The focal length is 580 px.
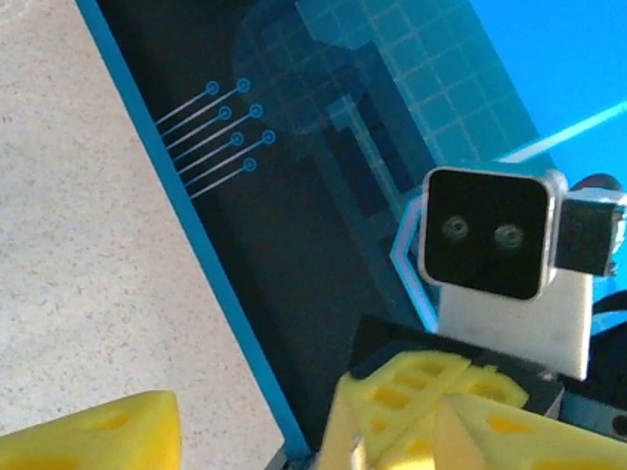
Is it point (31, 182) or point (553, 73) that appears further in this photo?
point (553, 73)

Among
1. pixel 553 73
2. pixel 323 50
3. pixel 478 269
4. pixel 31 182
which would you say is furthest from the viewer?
pixel 323 50

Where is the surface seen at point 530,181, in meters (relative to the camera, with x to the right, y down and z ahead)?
(0.068, -0.017, 0.180)

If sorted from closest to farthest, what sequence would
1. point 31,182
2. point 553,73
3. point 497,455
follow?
point 497,455 < point 31,182 < point 553,73

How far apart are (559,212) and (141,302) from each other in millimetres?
466

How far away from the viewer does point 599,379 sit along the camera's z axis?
237 mm

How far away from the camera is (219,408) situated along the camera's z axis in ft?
1.990

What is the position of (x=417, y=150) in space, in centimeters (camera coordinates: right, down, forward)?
(11.9, -9.8, 65.9)

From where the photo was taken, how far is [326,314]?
2.363 feet

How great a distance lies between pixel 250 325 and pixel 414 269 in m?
0.226

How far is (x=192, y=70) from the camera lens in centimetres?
73.3

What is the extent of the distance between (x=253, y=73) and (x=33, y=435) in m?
0.675

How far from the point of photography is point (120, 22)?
2.484 ft

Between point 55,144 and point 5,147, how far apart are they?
6.4 centimetres

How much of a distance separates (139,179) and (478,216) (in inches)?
21.01

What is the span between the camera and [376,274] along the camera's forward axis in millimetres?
694

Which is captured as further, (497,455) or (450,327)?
(450,327)

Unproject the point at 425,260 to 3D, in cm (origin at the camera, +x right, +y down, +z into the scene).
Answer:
(3.9, 0.9, 20.5)

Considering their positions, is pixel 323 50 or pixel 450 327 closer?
pixel 450 327

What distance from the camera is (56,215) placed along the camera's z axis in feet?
1.701

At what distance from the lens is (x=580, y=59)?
595mm

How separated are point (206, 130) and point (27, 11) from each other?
0.244 m

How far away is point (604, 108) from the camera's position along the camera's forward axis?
1.951 feet
